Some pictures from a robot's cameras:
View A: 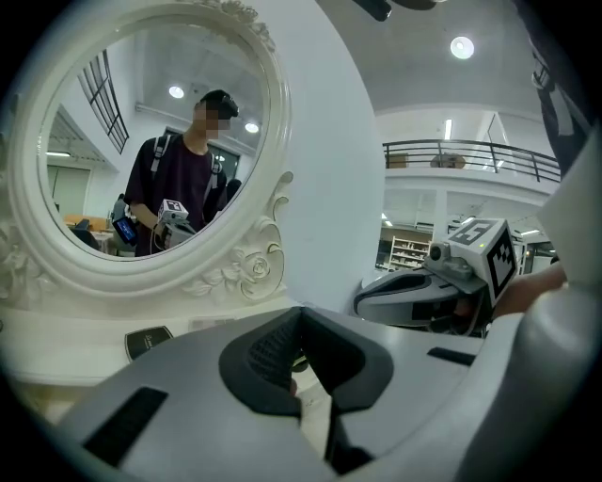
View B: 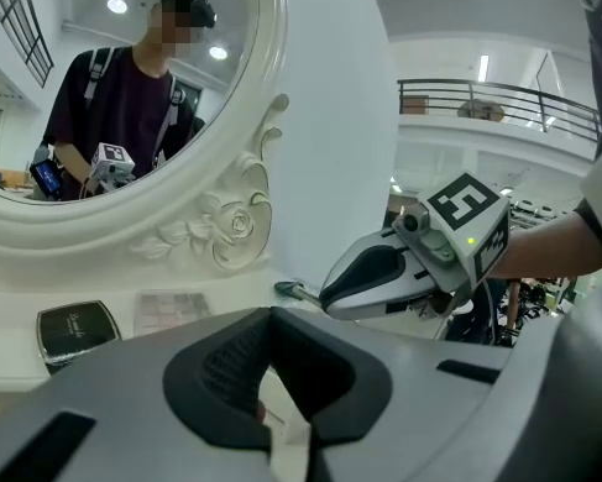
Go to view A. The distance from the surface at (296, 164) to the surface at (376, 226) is 119.9 cm.
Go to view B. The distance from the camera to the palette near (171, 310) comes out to 16.9 cm.
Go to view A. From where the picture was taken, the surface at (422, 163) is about 259.2 cm away.
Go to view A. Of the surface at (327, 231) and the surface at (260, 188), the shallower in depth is the surface at (260, 188).
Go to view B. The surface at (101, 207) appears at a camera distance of 12.0 cm.
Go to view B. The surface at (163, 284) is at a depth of 20.5 cm.
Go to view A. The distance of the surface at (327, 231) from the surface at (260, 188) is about 36.2 cm.
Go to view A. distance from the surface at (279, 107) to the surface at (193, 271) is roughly 39.6 cm
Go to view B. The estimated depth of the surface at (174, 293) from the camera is 19.8 cm.
